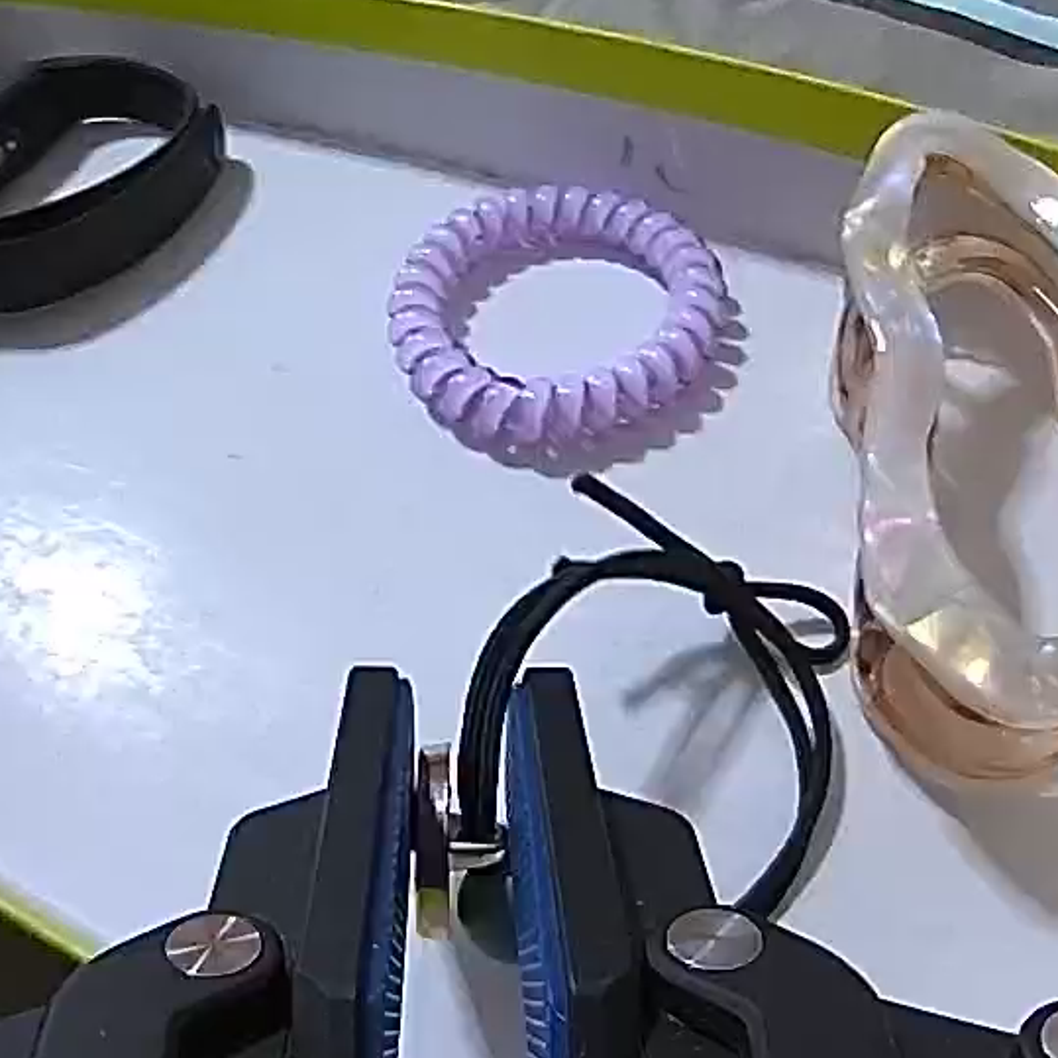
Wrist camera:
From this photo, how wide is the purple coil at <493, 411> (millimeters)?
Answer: about 52 millimeters
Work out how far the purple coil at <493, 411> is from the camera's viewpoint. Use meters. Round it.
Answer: about 0.17 meters
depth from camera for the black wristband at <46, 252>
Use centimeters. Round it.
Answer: about 19 centimeters
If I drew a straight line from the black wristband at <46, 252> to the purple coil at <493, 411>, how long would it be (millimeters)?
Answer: about 80 millimeters
